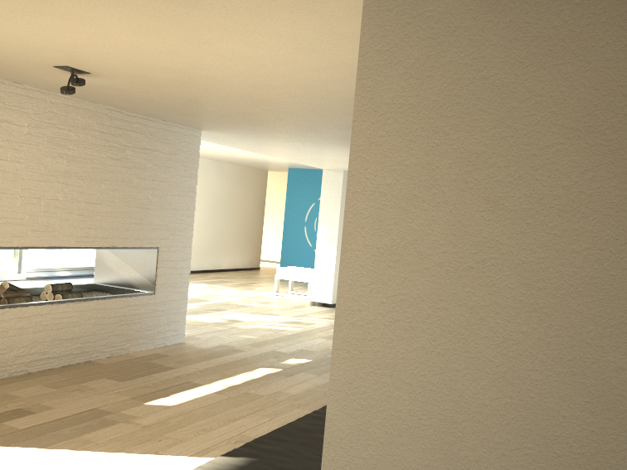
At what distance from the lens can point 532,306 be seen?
197cm

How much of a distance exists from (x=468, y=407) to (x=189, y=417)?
104 inches

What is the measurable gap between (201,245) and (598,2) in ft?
41.0

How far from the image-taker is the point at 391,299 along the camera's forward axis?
6.97 ft

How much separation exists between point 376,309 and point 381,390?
234mm

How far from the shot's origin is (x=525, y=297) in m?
1.97

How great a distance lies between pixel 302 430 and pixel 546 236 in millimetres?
2639

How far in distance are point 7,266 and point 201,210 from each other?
4589 mm

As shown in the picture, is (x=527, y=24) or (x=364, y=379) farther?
(x=364, y=379)

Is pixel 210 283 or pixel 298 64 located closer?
pixel 298 64

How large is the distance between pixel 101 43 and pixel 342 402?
2.06 metres

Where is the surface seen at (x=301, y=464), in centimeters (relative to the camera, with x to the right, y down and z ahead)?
(-6, 115, 366)

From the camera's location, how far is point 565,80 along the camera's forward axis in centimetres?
194

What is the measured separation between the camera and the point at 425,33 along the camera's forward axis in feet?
6.87

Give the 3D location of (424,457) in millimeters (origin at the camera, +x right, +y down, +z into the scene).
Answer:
(309, 623, 2077)

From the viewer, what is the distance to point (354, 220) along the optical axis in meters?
2.17

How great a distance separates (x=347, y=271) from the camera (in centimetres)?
218

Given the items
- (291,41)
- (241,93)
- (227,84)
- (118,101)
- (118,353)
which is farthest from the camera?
(118,353)

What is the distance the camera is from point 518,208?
1985 mm

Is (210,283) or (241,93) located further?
(210,283)

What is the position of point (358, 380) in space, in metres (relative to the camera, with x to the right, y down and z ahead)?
(0.13, 0.43, 2.16)

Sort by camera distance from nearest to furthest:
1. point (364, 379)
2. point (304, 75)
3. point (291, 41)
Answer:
point (364, 379) < point (291, 41) < point (304, 75)

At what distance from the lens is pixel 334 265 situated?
10.4 m
